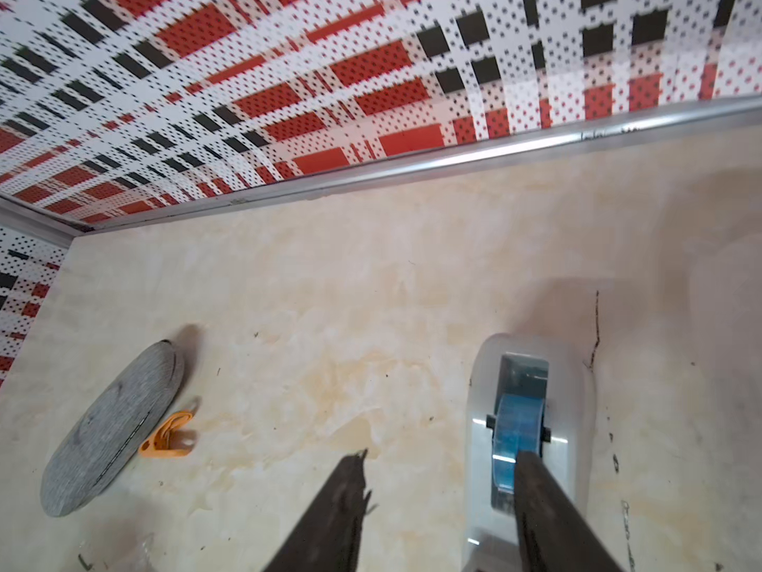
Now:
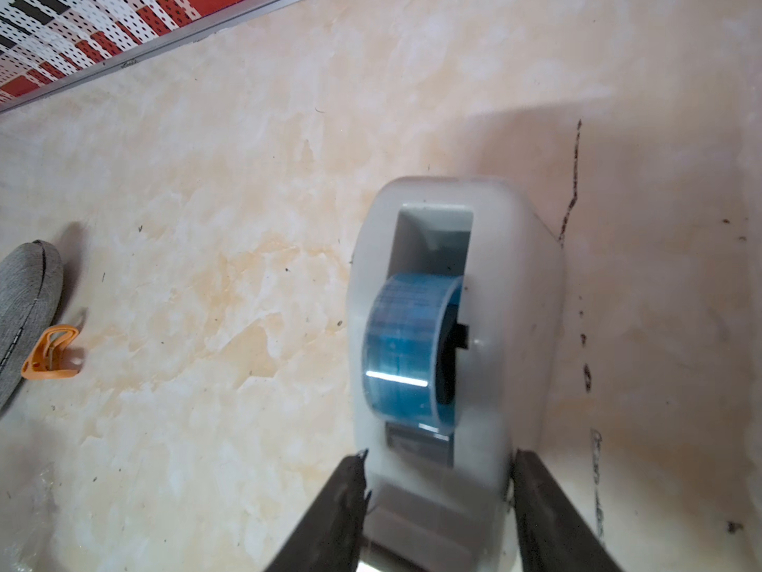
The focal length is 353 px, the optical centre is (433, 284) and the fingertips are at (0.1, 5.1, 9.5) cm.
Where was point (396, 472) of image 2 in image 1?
[504, 529]
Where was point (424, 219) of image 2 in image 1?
[515, 360]
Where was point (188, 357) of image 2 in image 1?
[299, 441]
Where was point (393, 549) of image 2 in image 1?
out of view
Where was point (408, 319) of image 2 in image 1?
[518, 424]
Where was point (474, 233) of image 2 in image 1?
[550, 372]
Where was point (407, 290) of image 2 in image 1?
[515, 406]
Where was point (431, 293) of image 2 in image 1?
[530, 408]
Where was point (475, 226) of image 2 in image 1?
[550, 369]
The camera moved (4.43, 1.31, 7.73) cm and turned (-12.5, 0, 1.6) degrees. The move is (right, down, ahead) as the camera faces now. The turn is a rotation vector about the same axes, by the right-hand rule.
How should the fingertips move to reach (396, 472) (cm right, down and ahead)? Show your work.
In image 1: (504, 529)
Lens distortion: small
With the camera's turn undone = (504, 529) rotated by (12.5, 0, -1.6) degrees = (501, 427)
Parallax in x = 501 - 396 = 105 px
Pixels from centre = 501 - 433 = 68 px
Depth = (focal length * move right - pixels from centre * move ahead) / parallax = (353 * 4.43 - 68 * 7.73) / 105 = (1563.79 - 525.64) / 105 = 1038.15 / 105 = 9.9 cm
Right of the camera ~ -1.0 cm
Down from the camera ~ 4.9 cm
Offset = (right, down, depth) - fingertips = (-1.0, 4.9, 9.9) - (0.1, 5.1, 9.5) = (-1.1, -0.2, 0.4) cm
Would the fingertips close on that exact spot? yes
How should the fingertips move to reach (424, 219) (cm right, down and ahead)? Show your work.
In image 1: (515, 360)
Lens distortion: small
With the camera's turn undone = (515, 360) rotated by (12.5, 0, -1.6) degrees = (514, 280)
Parallax in x = 514 - 424 = 90 px
Pixels from centre = 514 - 433 = 81 px
Depth = (focal length * move right - pixels from centre * move ahead) / parallax = (353 * 4.43 - 81 * 7.73) / 90 = (1563.79 - 626.13) / 90 = 937.66 / 90 = 10.4 cm
Right of the camera = (x - centre x) * depth / focal length = (424 - 433) * 10.4 / 353 = -0.3 cm
Down from the camera = (y - centre y) * depth / focal length = (219 - 284) * 10.4 / 353 = -1.9 cm
Offset = (right, down, depth) - fingertips = (-0.3, -1.9, 10.4) - (0.1, 5.1, 9.5) = (-0.4, -7.0, 0.9) cm
Would the fingertips close on that exact spot? no
